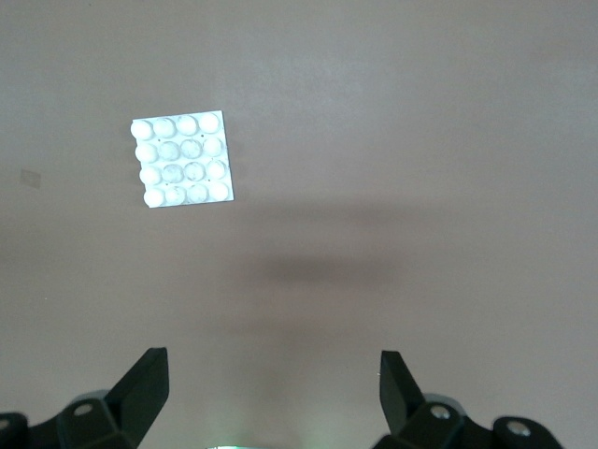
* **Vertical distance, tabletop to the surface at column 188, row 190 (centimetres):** 1.6
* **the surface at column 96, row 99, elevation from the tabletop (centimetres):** 0.0
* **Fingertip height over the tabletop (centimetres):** 38.5
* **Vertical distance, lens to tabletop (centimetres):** 53.0
